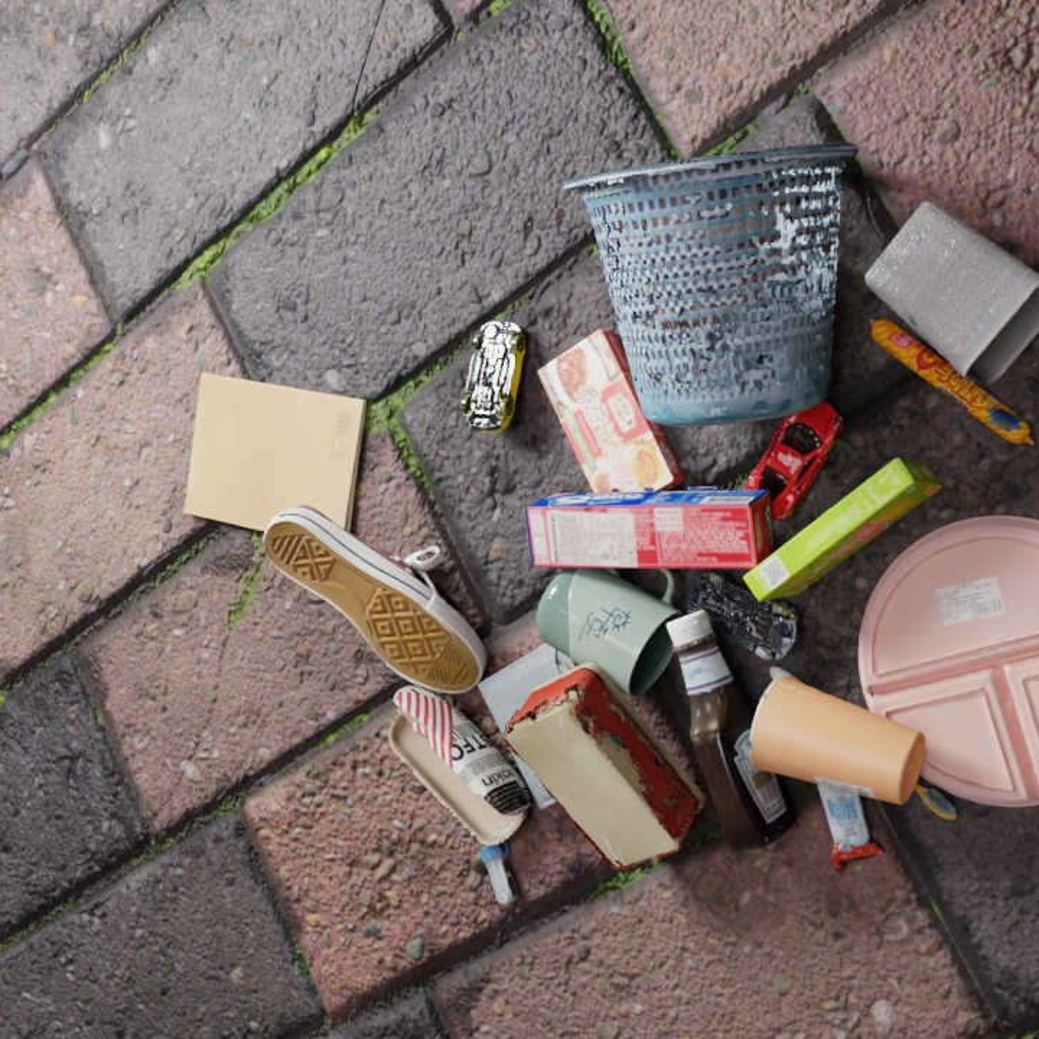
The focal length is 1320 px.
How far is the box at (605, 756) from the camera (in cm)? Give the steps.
Edge pixels: (538, 688), (678, 851)
True span parallel to the image plane ≈ 18.0 cm
Span in the image = √((678 − 538)² + (851 − 688)²) = 215 px
Depth = focal length × true span ÷ span in the image = 1320 × 18.0 ÷ 215 = 110.5 cm
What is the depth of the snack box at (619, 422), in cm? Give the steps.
Edge pixels: (584, 338), (658, 490)
True span parallel to the image plane ≈ 14.9 cm
Span in the image = √((658 − 584)² + (490 − 338)²) = 169 px
Depth = focal length × true span ÷ span in the image = 1320 × 14.9 ÷ 169 = 116.4 cm
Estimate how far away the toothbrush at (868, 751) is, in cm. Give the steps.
Edge pixels: (757, 717), (956, 810)
True span parallel to the image plane ≈ 17.9 cm
Span in the image = √((956 − 757)² + (810 − 717)²) = 220 px
Depth = focal length × true span ÷ span in the image = 1320 × 17.9 ÷ 220 = 107.4 cm
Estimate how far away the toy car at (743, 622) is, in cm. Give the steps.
Edge pixels: (689, 588), (796, 642)
True span parallel to the image plane ≈ 10.1 cm
Span in the image = √((796 − 689)² + (642 − 588)²) = 120 px
Depth = focal length × true span ÷ span in the image = 1320 × 10.1 ÷ 120 = 111.1 cm
